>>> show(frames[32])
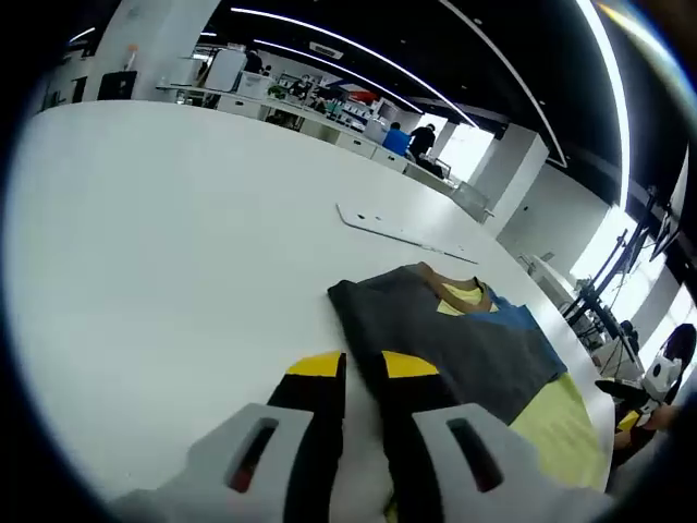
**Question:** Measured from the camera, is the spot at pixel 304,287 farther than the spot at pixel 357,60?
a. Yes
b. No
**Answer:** b

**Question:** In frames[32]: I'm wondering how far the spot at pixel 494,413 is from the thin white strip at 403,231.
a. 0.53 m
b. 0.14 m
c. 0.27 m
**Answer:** c

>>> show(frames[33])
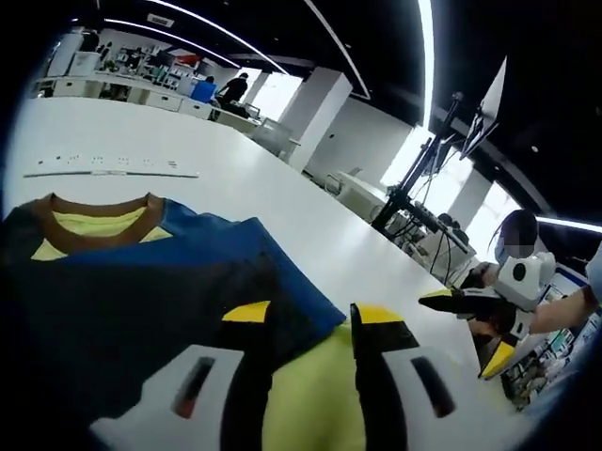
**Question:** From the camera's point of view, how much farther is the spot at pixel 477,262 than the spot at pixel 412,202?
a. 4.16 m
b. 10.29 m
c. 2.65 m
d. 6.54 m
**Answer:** c

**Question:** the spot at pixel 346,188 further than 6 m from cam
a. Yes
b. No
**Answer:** b

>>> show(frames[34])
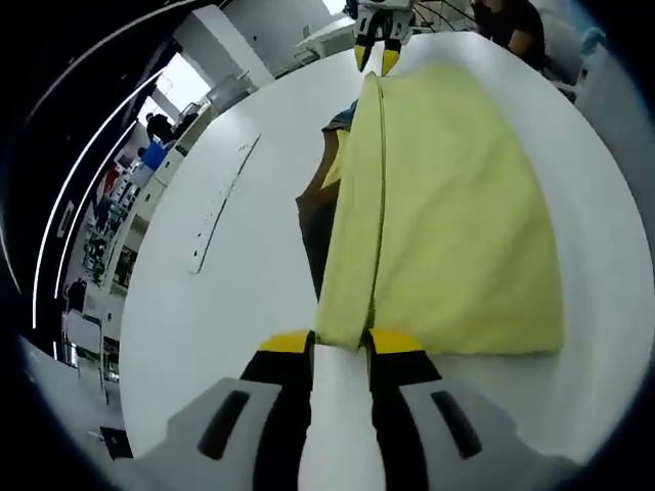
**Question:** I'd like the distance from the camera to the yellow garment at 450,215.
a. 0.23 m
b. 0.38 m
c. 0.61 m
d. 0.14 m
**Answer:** d

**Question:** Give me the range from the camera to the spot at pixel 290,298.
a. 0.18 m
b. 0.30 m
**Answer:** a

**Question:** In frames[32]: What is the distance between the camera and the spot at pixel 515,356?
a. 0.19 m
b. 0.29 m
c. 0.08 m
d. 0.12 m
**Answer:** a

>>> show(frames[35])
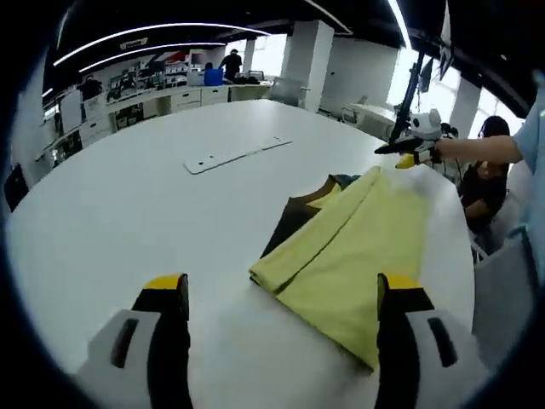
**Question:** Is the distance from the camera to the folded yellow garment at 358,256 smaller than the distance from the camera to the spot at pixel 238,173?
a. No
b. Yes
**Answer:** b

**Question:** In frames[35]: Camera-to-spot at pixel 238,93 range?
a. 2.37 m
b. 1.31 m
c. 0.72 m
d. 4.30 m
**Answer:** a

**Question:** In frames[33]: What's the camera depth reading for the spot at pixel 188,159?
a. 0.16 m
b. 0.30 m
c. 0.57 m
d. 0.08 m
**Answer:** b

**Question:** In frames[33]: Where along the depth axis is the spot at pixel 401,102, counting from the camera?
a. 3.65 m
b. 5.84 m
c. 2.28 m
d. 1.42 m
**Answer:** a

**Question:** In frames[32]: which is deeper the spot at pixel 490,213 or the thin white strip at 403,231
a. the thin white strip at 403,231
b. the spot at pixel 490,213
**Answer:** b

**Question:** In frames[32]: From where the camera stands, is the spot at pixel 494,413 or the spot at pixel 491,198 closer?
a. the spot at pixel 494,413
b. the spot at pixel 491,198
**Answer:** a

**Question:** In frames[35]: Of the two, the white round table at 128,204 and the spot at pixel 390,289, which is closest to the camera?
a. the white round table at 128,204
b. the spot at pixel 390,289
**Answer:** b

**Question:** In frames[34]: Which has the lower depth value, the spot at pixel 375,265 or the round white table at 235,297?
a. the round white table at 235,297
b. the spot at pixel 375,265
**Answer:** b

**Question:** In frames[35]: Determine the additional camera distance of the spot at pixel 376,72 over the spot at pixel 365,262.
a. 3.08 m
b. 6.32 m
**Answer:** a

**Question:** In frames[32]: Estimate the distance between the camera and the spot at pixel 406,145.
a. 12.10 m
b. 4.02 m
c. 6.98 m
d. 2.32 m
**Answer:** d

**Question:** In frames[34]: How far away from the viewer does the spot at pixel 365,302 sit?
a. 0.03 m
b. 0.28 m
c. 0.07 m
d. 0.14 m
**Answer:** d

